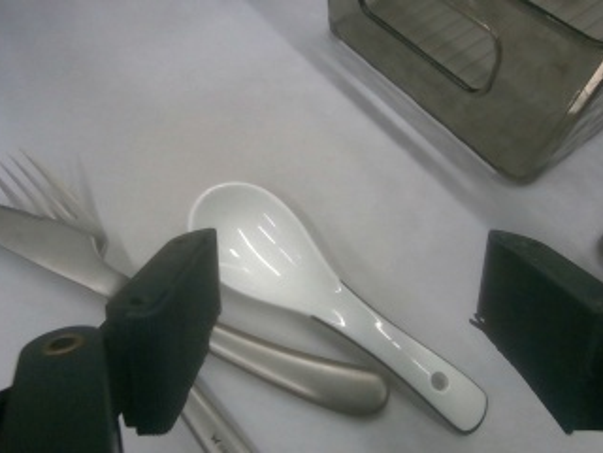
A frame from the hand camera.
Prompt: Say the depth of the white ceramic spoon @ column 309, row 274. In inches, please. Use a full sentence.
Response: The distance from the camera to the white ceramic spoon @ column 309, row 274 is 6.5in.

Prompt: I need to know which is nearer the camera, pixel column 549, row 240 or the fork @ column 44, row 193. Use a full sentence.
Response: Between pixel column 549, row 240 and the fork @ column 44, row 193, the one that comes first in depth is pixel column 549, row 240.

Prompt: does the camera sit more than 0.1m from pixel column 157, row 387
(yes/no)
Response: No

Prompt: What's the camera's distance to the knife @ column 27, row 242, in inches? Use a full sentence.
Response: From the viewpoint of this photo, the knife @ column 27, row 242 is 7.1in away.

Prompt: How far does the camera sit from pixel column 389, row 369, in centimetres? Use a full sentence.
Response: Pixel column 389, row 369 lies at roughly 14.5cm from the camera.

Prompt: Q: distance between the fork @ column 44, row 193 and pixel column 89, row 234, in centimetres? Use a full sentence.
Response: From the fork @ column 44, row 193 to pixel column 89, row 234 it is 4.3cm.

